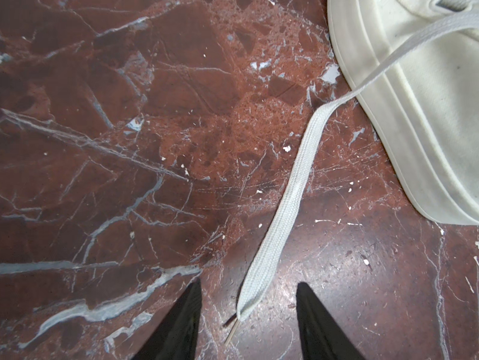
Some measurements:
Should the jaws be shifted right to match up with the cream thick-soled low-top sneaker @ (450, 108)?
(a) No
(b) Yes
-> (b)
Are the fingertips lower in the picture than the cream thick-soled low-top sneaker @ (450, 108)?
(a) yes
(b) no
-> (a)
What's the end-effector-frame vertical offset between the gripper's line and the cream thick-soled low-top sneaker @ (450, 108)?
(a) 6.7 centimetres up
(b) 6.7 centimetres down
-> (a)
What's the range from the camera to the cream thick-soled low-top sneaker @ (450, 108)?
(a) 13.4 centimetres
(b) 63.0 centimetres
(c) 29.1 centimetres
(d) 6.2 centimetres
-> (a)
